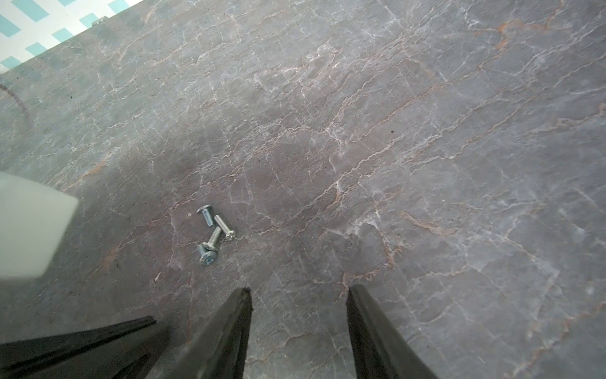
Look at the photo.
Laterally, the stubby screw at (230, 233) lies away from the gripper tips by 5.2 centimetres left.
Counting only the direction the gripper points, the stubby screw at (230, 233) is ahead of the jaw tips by 6.3 centimetres.
